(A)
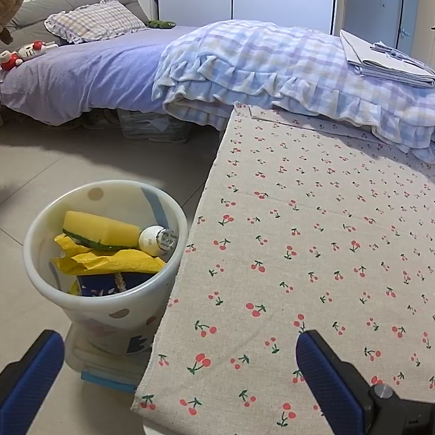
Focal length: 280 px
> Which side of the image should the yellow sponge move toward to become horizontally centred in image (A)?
right
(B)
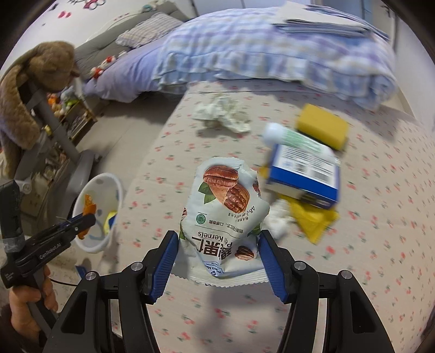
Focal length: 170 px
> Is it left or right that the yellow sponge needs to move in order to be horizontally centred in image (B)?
left
